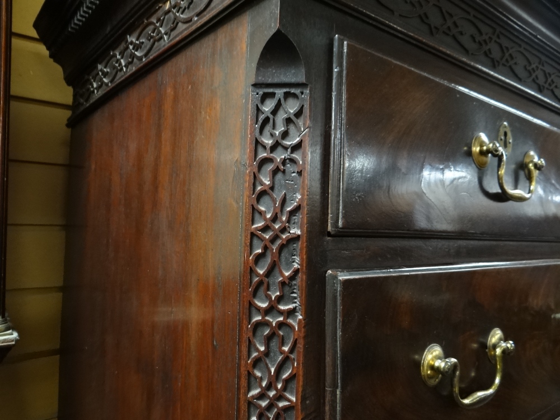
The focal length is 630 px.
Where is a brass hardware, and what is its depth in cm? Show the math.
Position in the image: (453, 369)
Edge pixels: (423, 377), (512, 353)
Size in pixels = sqrt((512 - 423)**2 + (377 - 353)**2) = 92 px
Physical size ~ 8.5 cm
Distance = focal length * physical size / size in pixels = 630 * 8.5 / 92 = 58.2 cm
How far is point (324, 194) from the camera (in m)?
0.516
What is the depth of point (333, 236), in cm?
52.1
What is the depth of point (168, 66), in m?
0.653
